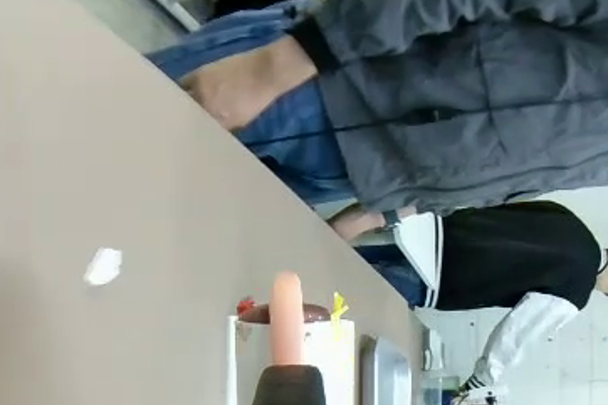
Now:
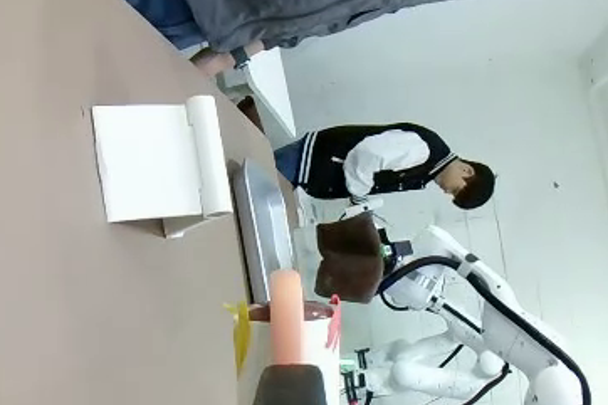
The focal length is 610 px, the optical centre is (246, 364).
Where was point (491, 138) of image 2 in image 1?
out of view
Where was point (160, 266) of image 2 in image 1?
out of view
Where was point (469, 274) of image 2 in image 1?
out of view
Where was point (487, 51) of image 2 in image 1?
out of view
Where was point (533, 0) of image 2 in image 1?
out of view
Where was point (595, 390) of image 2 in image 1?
out of view
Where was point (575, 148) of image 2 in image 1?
out of view
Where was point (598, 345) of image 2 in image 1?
out of view
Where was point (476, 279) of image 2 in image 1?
out of view
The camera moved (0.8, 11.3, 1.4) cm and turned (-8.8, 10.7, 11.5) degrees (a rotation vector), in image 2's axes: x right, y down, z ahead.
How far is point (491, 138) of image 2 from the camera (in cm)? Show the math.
In image 1: out of view, so can't triangulate
Depth ≈ 341.1 cm
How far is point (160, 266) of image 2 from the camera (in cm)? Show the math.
In image 1: out of view, so can't triangulate
Depth ≈ 58.3 cm
